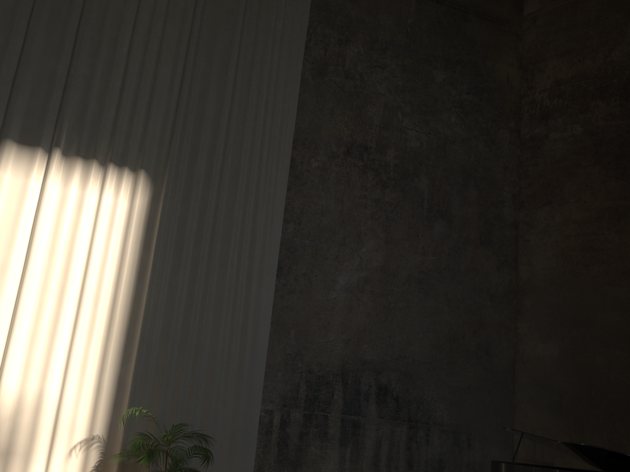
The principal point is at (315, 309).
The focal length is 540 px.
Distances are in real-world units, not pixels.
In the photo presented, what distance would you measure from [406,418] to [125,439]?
3.77 meters

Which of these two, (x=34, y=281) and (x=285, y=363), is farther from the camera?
(x=285, y=363)

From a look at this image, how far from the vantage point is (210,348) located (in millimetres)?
6878

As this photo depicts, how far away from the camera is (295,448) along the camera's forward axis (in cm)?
713

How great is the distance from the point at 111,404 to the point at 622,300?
7110mm

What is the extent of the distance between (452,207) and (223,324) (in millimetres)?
4141

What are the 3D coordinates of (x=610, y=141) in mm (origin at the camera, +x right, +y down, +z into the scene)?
(4599, -2616, 8412)

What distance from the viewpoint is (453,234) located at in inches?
334

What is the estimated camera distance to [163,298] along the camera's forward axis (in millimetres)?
6812

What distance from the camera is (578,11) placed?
359 inches

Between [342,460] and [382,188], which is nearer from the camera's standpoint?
[342,460]

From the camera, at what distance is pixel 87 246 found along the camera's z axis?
6699 millimetres

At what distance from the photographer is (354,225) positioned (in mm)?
7979

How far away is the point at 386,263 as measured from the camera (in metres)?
8.02

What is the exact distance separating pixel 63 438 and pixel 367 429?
12.6 ft

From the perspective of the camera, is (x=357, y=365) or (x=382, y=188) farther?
(x=382, y=188)

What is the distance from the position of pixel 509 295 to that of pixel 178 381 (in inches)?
207

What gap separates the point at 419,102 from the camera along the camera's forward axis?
873cm

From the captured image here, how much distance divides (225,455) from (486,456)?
3860mm

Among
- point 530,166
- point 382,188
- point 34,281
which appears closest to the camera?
point 34,281

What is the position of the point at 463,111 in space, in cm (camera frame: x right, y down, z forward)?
(246, -328, 897)

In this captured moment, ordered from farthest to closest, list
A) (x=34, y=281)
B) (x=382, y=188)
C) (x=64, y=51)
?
(x=382, y=188) > (x=64, y=51) > (x=34, y=281)

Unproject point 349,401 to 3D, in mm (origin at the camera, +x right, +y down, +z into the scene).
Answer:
(480, 1280, 7466)
